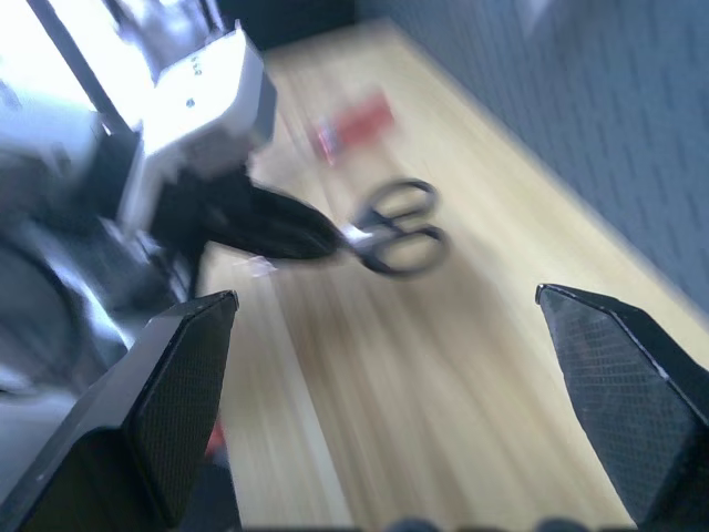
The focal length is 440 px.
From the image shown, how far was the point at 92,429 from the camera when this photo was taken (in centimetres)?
5.9

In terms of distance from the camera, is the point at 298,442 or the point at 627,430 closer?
the point at 627,430

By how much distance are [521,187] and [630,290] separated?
0.11m

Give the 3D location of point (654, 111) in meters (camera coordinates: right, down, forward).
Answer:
(0.176, -0.089, 0.249)

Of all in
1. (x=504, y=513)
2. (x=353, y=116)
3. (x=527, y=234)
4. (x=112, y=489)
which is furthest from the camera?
(x=353, y=116)

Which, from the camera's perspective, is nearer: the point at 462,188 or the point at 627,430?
the point at 627,430

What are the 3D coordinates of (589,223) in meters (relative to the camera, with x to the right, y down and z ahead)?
(0.178, -0.031, 0.322)

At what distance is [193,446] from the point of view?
0.08m

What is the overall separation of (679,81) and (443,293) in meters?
0.17

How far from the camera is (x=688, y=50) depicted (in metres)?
0.22

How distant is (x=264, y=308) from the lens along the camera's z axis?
12.15 inches

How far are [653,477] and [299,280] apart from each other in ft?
0.87

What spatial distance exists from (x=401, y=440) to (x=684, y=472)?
0.19m

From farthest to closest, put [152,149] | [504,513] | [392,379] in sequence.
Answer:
[392,379], [504,513], [152,149]

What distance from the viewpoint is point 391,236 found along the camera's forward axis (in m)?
0.27

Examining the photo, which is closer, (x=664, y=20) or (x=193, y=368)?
(x=193, y=368)

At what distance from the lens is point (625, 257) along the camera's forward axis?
0.987 feet

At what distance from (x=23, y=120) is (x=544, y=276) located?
30.0cm

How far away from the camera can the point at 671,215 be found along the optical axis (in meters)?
0.26

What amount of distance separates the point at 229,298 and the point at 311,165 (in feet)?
1.01

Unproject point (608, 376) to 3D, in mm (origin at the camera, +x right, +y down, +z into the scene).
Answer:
(47, 20, 78)

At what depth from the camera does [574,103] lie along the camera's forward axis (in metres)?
0.30

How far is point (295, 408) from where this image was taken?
0.26 metres
